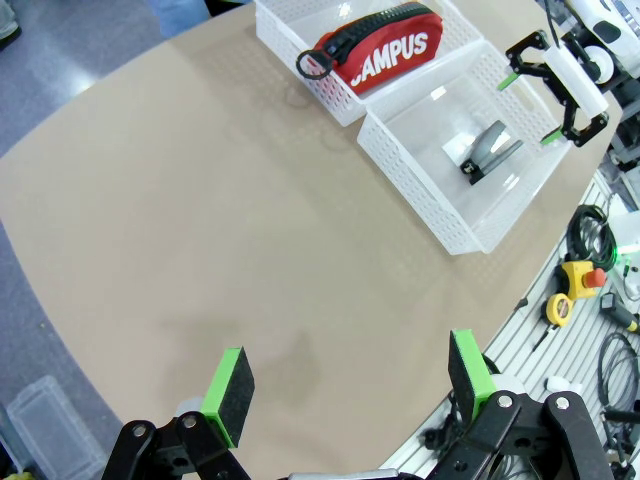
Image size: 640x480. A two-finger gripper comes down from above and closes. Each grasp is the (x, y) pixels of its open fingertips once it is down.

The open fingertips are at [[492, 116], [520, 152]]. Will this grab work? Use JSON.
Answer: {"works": false, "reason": "slips"}

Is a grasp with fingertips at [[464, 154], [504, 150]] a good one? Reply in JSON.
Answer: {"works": false, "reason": "too_narrow"}

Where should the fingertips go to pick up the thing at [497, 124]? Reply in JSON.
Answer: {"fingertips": [[470, 133], [499, 172]]}

